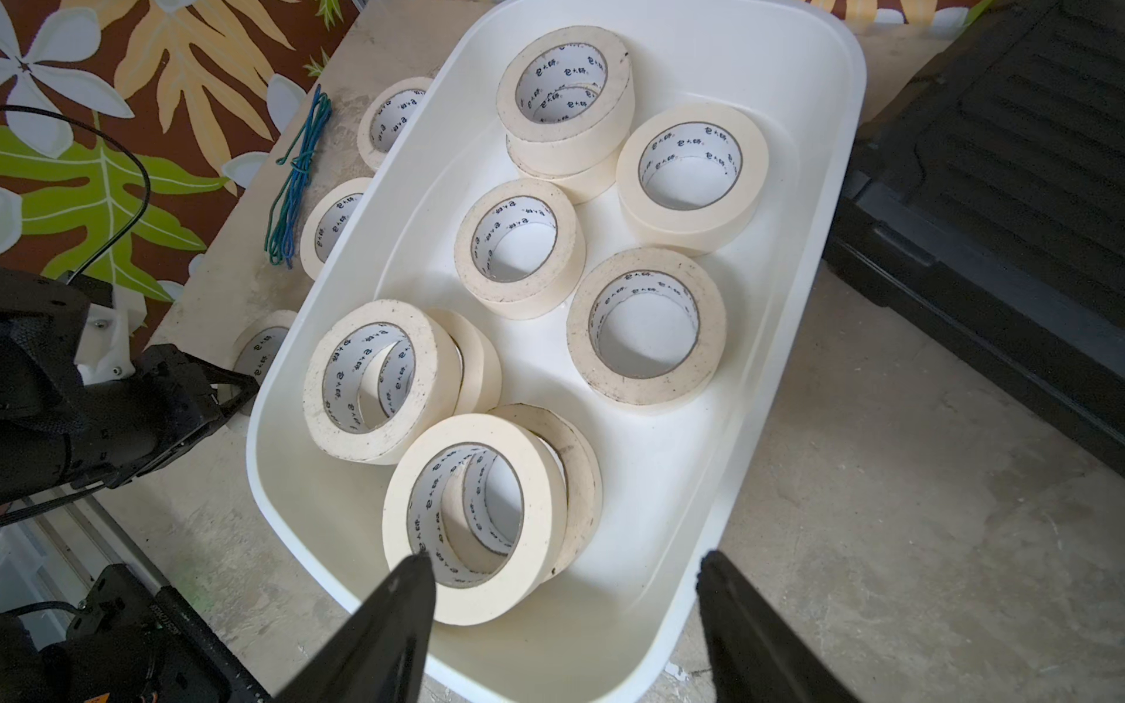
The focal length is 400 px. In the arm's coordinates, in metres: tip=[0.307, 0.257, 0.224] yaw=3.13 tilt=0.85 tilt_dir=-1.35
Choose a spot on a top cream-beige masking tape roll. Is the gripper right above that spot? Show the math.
Top cream-beige masking tape roll: pixel (369, 403)
Going straight down, the gripper lands at: (633, 531)
Offset right in the picture ≈ -0.213 m
Offset up in the picture ≈ 0.090 m
Picture right, in the arm's axes = (cos(yaw), sin(yaw)) = (cos(3.13), sin(3.13)) = (-1.000, 0.012)
Picture up, in the arm's axes = (-sin(yaw), cos(yaw)) = (-0.012, -1.000)
Move = offset right · picture right + offset up · picture up = -0.213 · (-1.000, 0.012) + 0.090 · (-0.012, -1.000) = (0.212, -0.093) m
Target = tip + move = (0.307, 0.257) + (0.212, -0.093) = (0.519, 0.164) m
Distance to move = √(0.212² + (-0.093)²) = 0.232 m
Lined up (within 0.02 m)? 0.232 ≥ 0.02, so no
